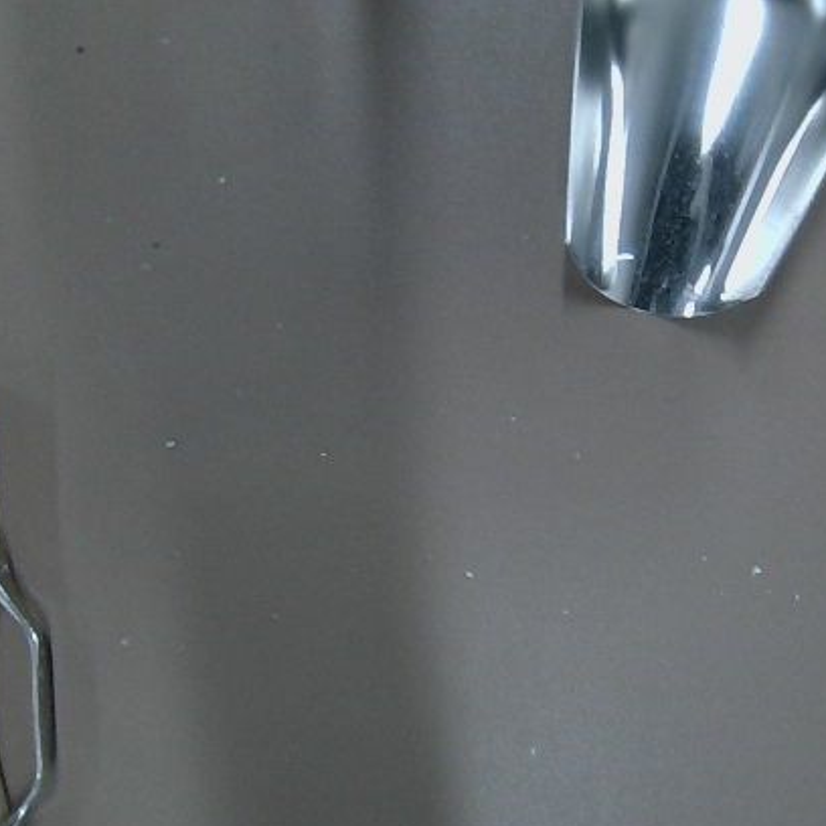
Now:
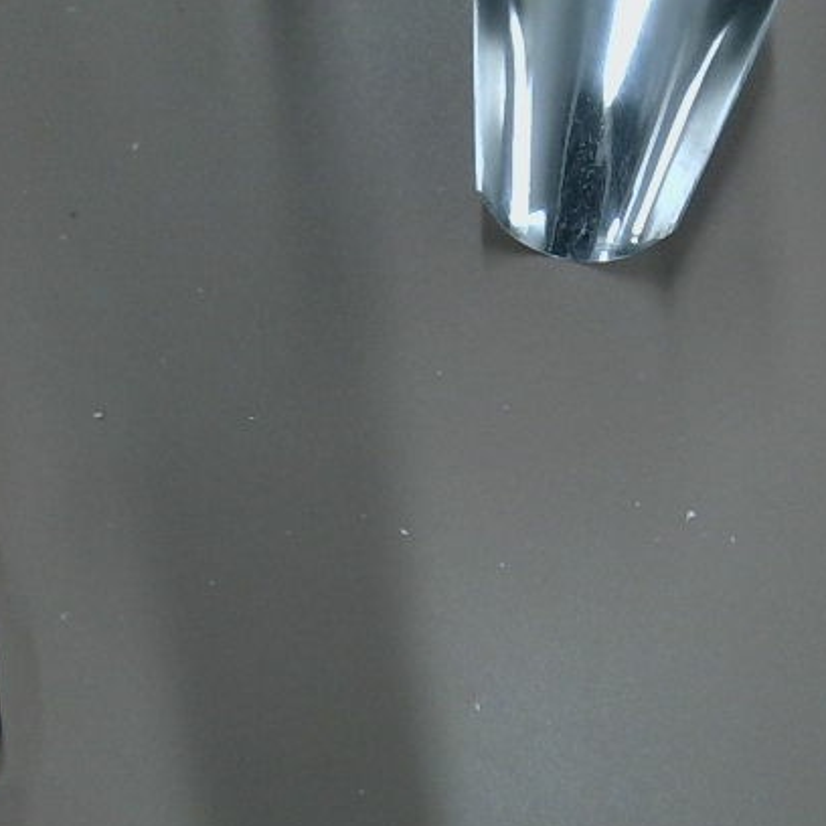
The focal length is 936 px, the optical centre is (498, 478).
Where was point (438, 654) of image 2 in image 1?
[497, 698]
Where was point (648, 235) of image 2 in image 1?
[733, 295]
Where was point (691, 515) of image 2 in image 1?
[757, 571]
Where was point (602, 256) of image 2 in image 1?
[684, 311]
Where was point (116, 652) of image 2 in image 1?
[175, 680]
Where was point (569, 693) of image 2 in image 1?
[626, 742]
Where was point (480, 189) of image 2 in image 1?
[568, 239]
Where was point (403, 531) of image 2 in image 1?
[468, 573]
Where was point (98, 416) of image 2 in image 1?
[170, 444]
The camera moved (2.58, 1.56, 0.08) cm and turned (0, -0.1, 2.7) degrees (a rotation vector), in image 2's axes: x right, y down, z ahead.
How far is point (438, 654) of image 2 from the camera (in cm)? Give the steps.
Same point in image 1: (497, 698)
Lens distortion: small
Without the rotation = (497, 698) rotated by (0, 0.1, -2.7) degrees = (509, 698)
Shift in x = 509 - 438 = 71 px
Pixels from centre = 509 - 498 = 11 px
Depth = (focal length * move right - pixels from centre * move ahead) / shift = (936 * 2.58 - 11 * 0.08) / 71 = (2414.88 - 0.88) / 71 = 2414 / 71 = 34.0 cm
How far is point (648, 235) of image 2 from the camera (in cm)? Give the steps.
Same point in image 1: (733, 295)
Lens distortion: small
Without the rotation = (733, 295) rotated by (0, 0.1, -2.7) degrees = (726, 284)
Shift in x = 726 - 648 = 78 px
Pixels from centre = 726 - 498 = 228 px
Depth = (focal length * move right - pixels from centre * move ahead) / shift = (936 * 2.58 - 228 * 0.08) / 78 = (2414.88 - 18.24) / 78 = 2396.64 / 78 = 30.7 cm
